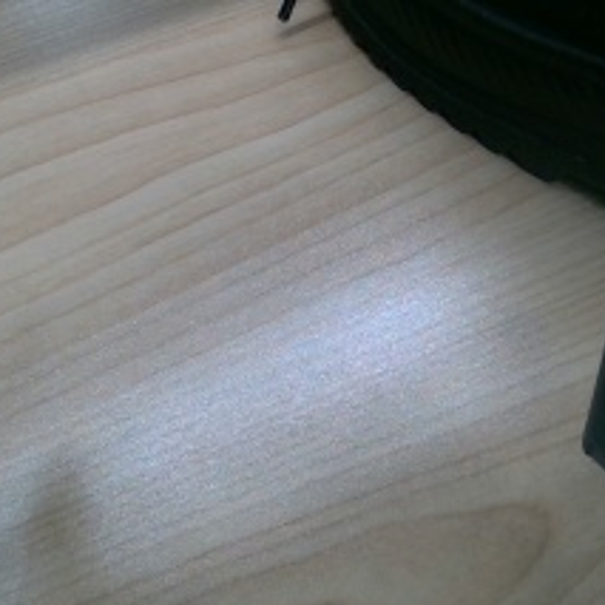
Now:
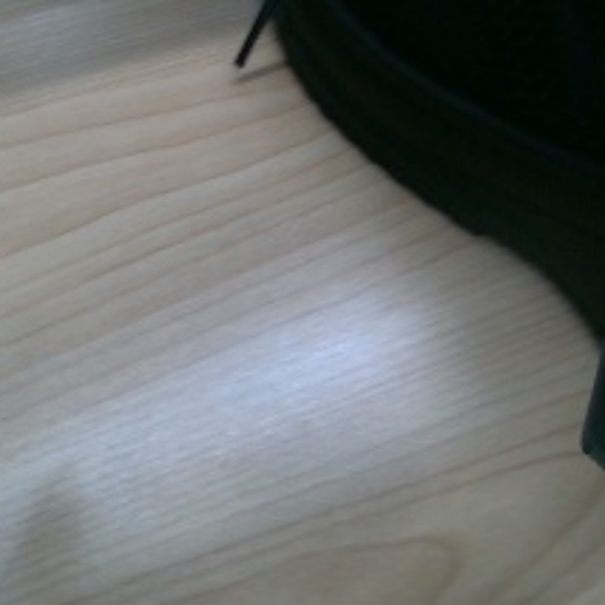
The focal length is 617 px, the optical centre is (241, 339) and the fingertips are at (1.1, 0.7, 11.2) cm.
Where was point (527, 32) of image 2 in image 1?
out of view
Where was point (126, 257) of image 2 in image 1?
[176, 221]
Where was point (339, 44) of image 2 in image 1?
out of view
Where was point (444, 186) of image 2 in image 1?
[512, 129]
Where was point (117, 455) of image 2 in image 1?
[180, 425]
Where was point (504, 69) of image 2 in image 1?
out of view
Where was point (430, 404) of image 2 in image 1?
[510, 363]
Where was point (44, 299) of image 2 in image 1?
[94, 269]
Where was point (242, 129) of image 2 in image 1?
[291, 83]
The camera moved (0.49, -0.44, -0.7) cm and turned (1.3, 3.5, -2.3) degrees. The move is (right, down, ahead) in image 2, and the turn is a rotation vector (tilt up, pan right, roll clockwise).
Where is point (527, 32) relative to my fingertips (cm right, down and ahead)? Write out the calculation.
Same point in image 1: out of view, so can't triangulate
Estimated depth ~ 11.8 cm
Right of the camera = (x - centre x) * depth / focal length = (527 - 241) * 11.8 / 617 = 5.5 cm
Down from the camera = (y - centre y) * depth / focal length = (32 - 339) * 11.8 / 617 = -5.9 cm
From the fingertips = (right, down, depth) - fingertips = (5.5, -5.9, 11.8) - (1.1, 0.7, 11.2) = (4.4, -6.6, 0.6) cm
Between the fingers? no
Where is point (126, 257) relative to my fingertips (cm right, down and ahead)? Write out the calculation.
Same point in image 1: (176, 221)
Lens distortion: small
Corrected for the turn = (176, 221) rotated by (-1.3, -3.5, 2.3) degrees = (143, 231)
Parallax in y = 231 - 257 = -26 px
Pixels from centre = 231 - 339 = -108 px
Depth = (focal length * move down - pixels from centre * move ahead) / parallax = (617 * (-0.44) - (-108) * (-0.7)) / (-26) = (-271.48 - 75.6) / (-26) = -347.08 / (-26) = 13.3 cm
Right of the camera = (x - centre x) * depth / focal length = (126 - 241) * 13.3 / 617 = -2.5 cm
Down from the camera = (y - centre y) * depth / focal length = (257 - 339) * 13.3 / 617 = -1.8 cm
From the fingertips = (right, down, depth) - fingertips = (-2.5, -1.8, 13.3) - (1.1, 0.7, 11.2) = (-3.6, -2.5, 2.1) cm
Between the fingers? no
